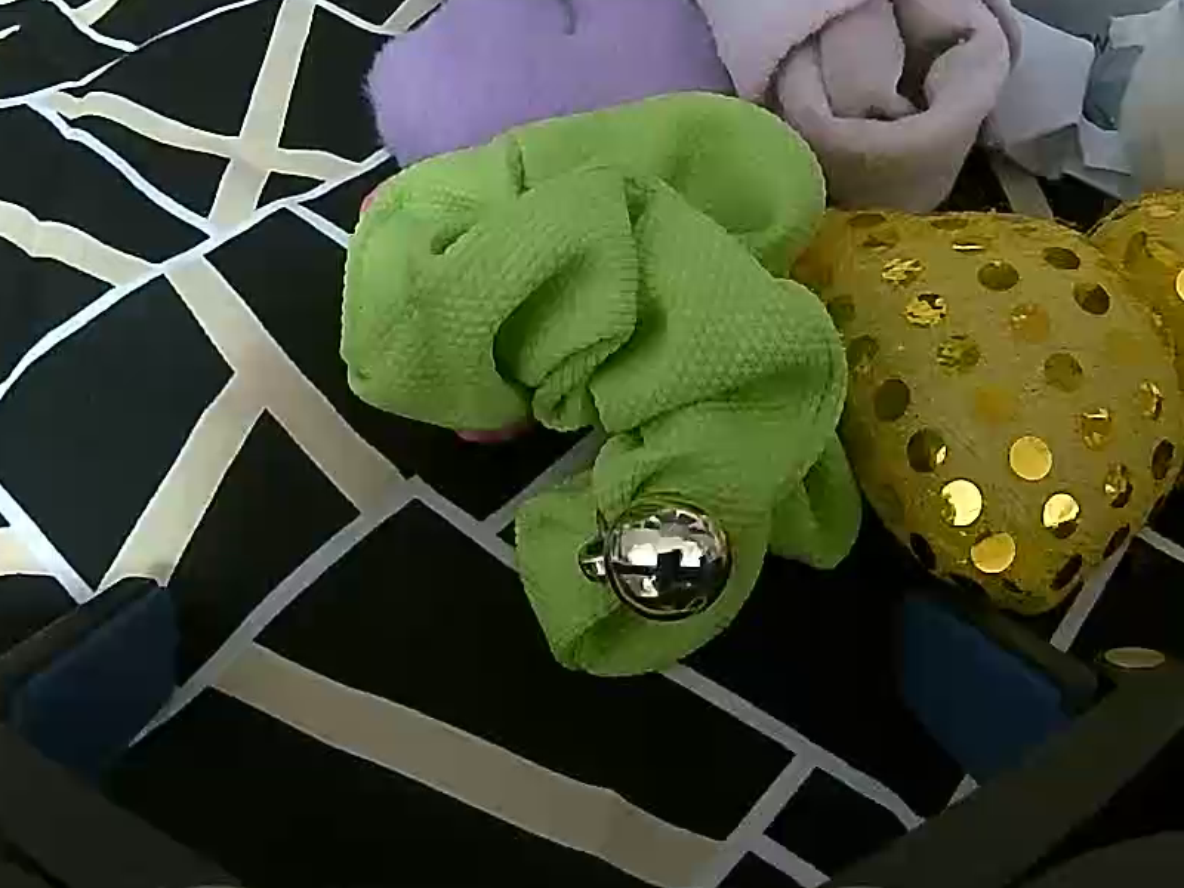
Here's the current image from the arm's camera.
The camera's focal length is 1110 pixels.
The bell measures 16 mm across.
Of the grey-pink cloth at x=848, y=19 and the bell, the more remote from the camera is the grey-pink cloth.
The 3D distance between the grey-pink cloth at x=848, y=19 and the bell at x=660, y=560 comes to 110 mm.
